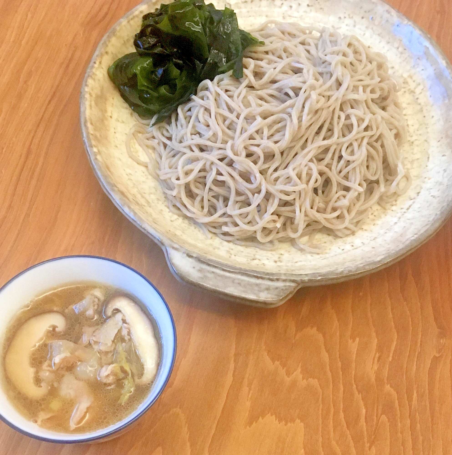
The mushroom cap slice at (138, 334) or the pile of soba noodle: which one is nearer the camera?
the mushroom cap slice
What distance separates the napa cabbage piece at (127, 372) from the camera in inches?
12 inches
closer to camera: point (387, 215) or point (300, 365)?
point (300, 365)
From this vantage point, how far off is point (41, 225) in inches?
15 inches
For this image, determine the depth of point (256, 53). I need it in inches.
17 inches
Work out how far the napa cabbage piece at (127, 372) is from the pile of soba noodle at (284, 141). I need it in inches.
8 inches
